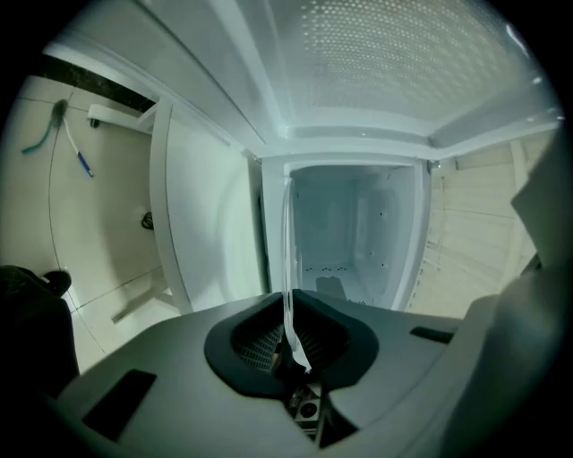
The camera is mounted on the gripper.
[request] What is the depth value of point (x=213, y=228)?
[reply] Looks like 4.3 inches.
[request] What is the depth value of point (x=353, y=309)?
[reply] Looks like 2.7 inches.
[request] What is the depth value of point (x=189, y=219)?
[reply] Looks like 4.0 inches.
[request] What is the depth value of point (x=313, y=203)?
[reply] Looks like 15.2 inches.
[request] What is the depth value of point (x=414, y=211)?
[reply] Looks like 5.9 inches.
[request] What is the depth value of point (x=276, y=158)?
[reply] Looks like 5.9 inches.
